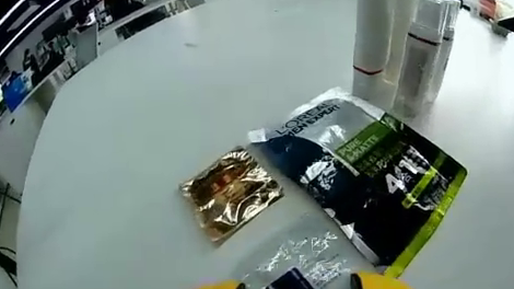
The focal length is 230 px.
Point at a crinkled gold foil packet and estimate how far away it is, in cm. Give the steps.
Location: (234, 188)
Opposite edges: (197, 216), (262, 167)
Size in the image = √((262 - 197)² + (216 - 167)²) = 81 px
Actual size ≈ 6.2 cm
Depth = focal length × actual size / size in the image = 230 × 6.2 / 81 = 17.6 cm
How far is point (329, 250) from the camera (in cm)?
13.7
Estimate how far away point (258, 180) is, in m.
0.17
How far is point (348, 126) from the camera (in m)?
0.20
